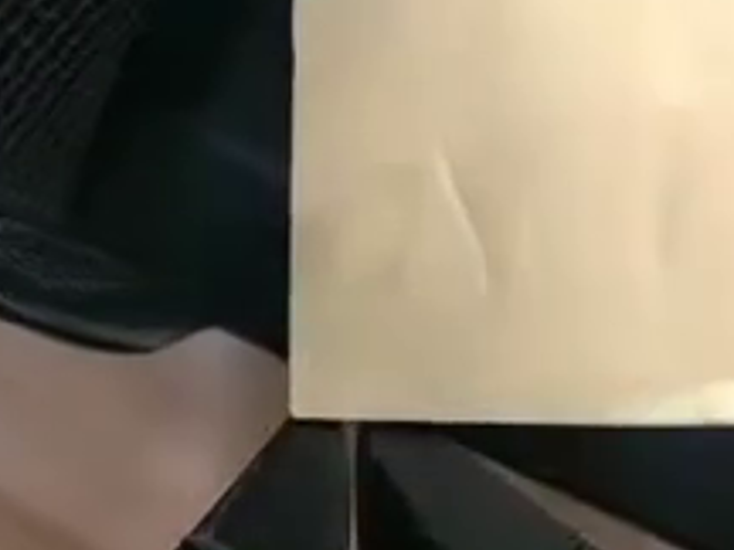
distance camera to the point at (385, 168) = 10.7 cm
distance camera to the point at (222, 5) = 11.3 cm
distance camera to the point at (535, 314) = 10.6 cm
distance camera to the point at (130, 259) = 11.3 cm
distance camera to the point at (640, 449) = 11.0 cm
